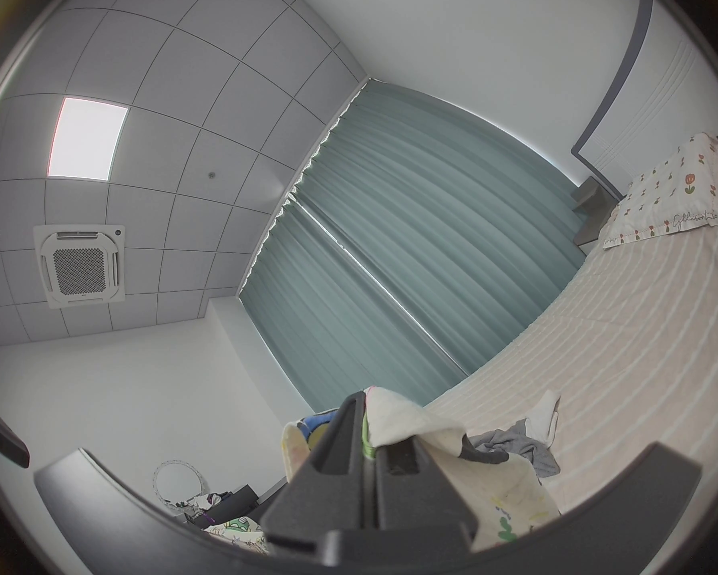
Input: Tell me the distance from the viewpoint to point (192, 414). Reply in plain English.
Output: Its depth is about 1.62 m.
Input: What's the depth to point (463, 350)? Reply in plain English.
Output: 1.45 m from the camera.
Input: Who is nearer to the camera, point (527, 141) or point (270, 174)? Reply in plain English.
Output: Closer: point (527, 141)
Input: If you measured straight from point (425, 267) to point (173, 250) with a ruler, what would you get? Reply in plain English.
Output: It's about 2.43 m.
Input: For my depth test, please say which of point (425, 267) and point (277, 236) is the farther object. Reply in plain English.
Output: Looks like point (277, 236).
